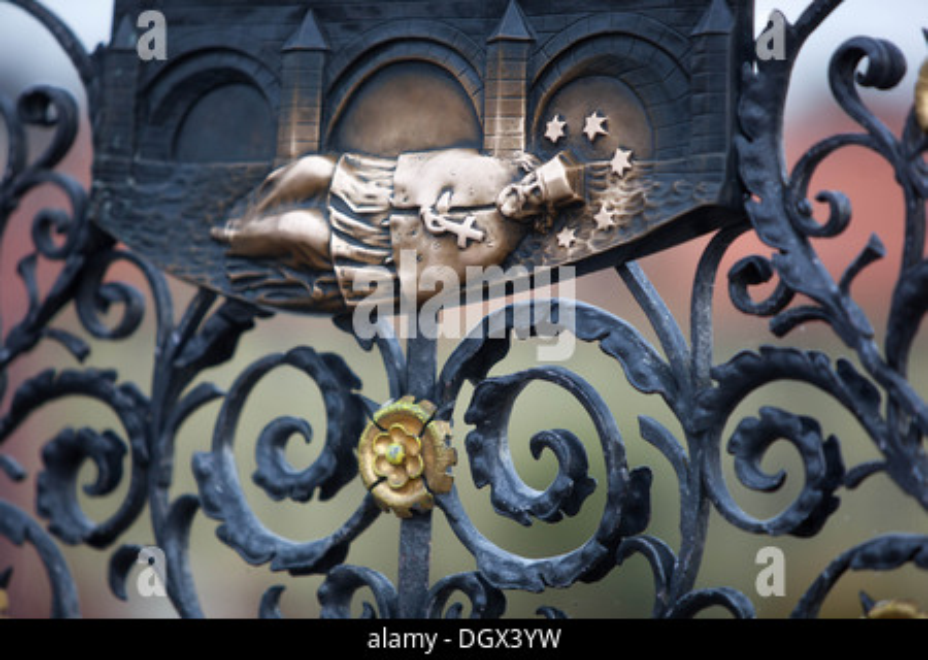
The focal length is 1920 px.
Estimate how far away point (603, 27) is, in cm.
124.8
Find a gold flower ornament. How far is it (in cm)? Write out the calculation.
Position in the image: (407, 456)
Edge pixels: (405, 397), (407, 516)
Apparent size = √((407 − 405)² + (516 − 397)²) = 119 px
Actual size ≈ 8.0 cm
Depth = focal length × actual size ÷ apparent size = 1920 × 8.0 ÷ 119 = 129.1 cm
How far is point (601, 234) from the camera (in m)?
1.236
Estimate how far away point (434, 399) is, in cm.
129.5
